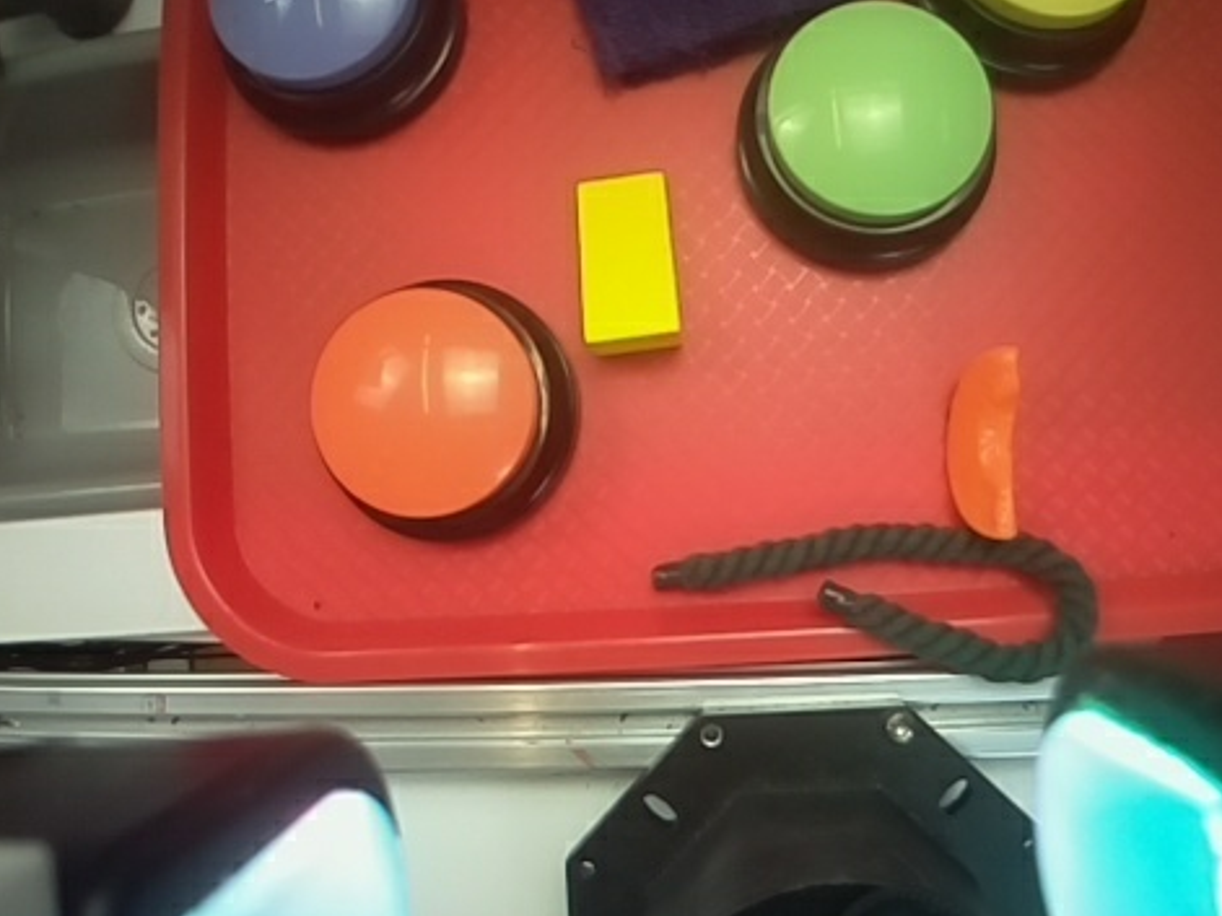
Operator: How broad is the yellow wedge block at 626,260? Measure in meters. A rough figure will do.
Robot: Probably around 0.03m.
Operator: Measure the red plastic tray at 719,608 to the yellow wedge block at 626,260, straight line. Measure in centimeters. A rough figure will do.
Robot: I get 12cm.
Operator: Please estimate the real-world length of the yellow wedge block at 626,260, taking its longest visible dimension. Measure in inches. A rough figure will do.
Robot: I'd say 2in.
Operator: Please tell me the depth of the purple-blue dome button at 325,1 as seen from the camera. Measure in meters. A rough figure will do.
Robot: The depth is 0.26m.
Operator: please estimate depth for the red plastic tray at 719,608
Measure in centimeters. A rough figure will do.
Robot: I'd estimate 28cm.
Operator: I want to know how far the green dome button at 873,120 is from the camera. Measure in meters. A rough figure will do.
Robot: That's 0.25m.
